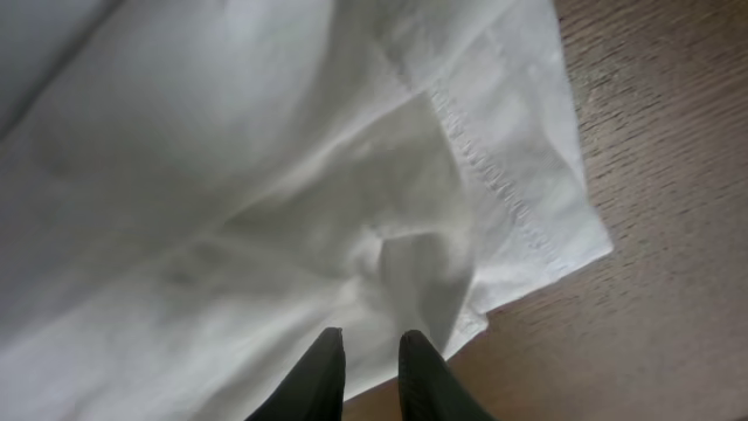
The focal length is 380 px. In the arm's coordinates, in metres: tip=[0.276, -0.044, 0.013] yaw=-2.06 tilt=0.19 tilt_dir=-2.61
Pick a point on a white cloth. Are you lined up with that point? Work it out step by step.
White cloth: pixel (292, 163)
Where the gripper would land: (357, 284)
Error right in the image ≈ -0.015 m
Error up in the image ≈ 0.041 m
Image right, in the arm's axes = (cos(yaw), sin(yaw)) = (cos(-2.06), sin(-2.06)) = (-0.470, -0.883)
Image up, in the arm's axes = (-sin(yaw), cos(yaw)) = (0.883, -0.470)
Move = error right * image right + error up * image up = -0.015 * (-0.470, -0.883) + 0.041 * (0.883, -0.470) = (0.043, -0.006) m
New position = tip + move = (0.276, -0.044) + (0.043, -0.006) = (0.319, -0.050) m
Distance to move = sqrt(0.043^2 + (-0.006)^2) = 0.043 m
Lined up (within 0.02 m)? 0.043 >= 0.02, so no
